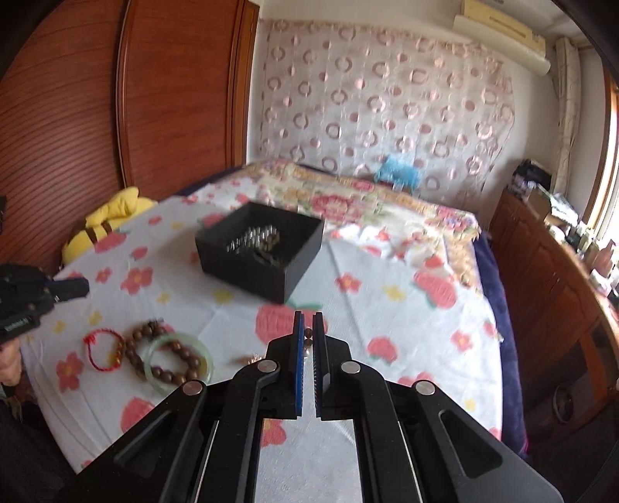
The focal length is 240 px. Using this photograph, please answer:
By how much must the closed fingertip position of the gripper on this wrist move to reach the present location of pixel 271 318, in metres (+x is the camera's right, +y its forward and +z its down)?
(-0.042, 0.129, 0.028)

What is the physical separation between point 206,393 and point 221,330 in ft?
0.606

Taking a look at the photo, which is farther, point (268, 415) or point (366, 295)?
point (366, 295)

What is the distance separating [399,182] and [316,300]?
175.1 centimetres

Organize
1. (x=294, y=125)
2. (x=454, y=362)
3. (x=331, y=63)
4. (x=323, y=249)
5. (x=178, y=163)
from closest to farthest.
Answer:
(x=454, y=362) < (x=323, y=249) < (x=178, y=163) < (x=331, y=63) < (x=294, y=125)

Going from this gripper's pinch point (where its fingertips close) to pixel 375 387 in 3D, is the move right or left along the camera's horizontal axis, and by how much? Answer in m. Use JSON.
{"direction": "right", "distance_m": 0.020}

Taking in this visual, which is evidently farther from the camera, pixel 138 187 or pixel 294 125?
pixel 294 125

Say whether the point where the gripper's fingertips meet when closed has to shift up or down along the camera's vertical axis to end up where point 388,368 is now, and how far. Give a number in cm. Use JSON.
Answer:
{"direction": "down", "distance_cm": 7.5}

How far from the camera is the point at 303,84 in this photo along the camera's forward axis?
5.501ft

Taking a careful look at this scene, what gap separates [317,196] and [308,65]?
1.408m

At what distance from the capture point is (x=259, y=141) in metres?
2.130

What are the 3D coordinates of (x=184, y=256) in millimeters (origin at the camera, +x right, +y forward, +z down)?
(-186, 324, -7)

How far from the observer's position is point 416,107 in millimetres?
1485

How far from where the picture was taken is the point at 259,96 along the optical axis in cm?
185.2

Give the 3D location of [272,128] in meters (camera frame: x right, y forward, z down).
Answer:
(-0.348, 2.019, -1.266)

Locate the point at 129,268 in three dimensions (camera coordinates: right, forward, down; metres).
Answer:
(-0.273, 0.288, 0.011)

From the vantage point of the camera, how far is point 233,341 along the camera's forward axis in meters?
0.229

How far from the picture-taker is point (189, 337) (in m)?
0.209

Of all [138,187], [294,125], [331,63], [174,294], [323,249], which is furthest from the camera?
[294,125]

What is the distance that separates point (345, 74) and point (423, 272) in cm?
195.7

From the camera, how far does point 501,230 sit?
1.475 metres

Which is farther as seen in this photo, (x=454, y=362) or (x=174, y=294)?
(x=174, y=294)

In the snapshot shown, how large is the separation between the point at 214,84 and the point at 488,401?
4.875 feet

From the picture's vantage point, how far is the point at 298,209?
1021 millimetres

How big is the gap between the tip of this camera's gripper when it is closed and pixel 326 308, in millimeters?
152

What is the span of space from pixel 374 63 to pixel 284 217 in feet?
6.328

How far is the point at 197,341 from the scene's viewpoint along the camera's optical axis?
0.209m
